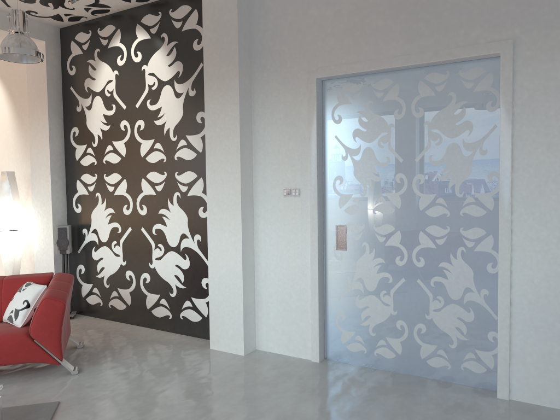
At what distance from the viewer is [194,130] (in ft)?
16.0

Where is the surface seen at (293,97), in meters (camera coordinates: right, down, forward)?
(0.12, -0.99, 4.28)

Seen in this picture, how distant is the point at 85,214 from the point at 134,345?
190 centimetres

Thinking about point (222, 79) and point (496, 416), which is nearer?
point (496, 416)

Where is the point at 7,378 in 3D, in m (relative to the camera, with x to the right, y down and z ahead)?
(-2.26, 1.40, 4.01)

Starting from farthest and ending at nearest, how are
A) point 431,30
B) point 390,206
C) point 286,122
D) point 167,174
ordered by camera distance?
point 167,174, point 286,122, point 390,206, point 431,30

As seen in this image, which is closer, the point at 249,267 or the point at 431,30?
the point at 431,30

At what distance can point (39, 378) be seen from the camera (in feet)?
13.1

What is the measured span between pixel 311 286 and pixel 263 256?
1.84 feet

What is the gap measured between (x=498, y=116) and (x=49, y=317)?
12.6 ft

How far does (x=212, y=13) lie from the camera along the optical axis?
444 cm

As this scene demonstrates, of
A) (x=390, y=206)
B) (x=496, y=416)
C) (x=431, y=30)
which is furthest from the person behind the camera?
(x=390, y=206)

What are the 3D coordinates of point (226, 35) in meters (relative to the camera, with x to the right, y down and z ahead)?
(-0.48, -1.58, 4.37)

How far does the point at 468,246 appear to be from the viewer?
12.0ft

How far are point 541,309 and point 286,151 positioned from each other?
2.35 m

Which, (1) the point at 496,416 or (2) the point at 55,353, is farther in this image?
(2) the point at 55,353

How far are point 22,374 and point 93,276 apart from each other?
183cm

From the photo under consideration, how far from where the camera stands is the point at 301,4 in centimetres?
419

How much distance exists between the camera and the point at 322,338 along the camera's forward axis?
170 inches

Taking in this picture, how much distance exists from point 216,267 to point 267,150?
3.94 ft

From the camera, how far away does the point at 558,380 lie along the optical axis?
3333 mm

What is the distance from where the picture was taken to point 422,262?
3862mm

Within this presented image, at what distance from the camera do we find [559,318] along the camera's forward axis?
130 inches
